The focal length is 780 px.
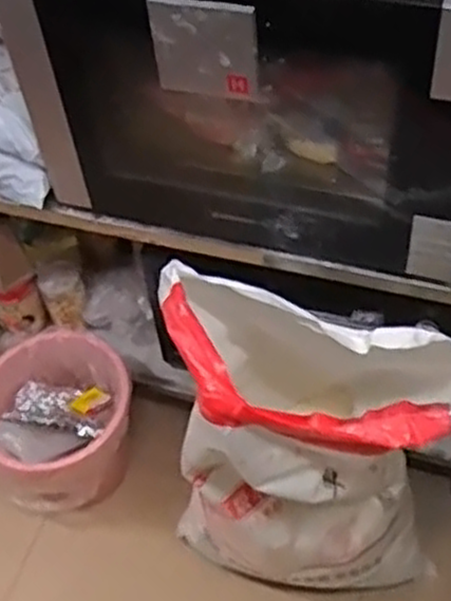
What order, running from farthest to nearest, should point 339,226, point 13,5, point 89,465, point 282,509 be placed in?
point 89,465 > point 282,509 > point 339,226 > point 13,5

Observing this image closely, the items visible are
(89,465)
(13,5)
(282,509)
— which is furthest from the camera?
(89,465)

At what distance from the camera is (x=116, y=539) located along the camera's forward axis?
148.6 centimetres

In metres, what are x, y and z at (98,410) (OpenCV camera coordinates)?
(-0.231, 0.196, 1.470)

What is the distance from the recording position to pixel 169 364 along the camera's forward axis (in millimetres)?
1553

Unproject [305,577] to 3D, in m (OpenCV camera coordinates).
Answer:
(0.128, 0.432, 1.304)

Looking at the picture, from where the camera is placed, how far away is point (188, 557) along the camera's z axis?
1.46 meters

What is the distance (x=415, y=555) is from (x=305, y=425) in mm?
636

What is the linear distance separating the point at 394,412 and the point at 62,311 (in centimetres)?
85.3

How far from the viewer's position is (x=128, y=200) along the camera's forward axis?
1.16 meters

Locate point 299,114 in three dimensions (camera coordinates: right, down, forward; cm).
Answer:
(10.7, -27.0, 110.7)

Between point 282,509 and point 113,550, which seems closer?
point 282,509

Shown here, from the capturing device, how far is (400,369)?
1.22m

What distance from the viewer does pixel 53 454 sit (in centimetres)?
134.2

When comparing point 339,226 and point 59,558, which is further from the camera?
point 59,558

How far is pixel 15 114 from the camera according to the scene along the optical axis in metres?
1.14

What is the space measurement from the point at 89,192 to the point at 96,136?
0.328ft

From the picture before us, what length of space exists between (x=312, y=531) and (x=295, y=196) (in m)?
0.52

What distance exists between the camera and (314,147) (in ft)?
3.59

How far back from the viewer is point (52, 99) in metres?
1.05

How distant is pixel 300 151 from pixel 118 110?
263mm

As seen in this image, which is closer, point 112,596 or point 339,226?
point 339,226

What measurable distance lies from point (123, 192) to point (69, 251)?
17.75 inches
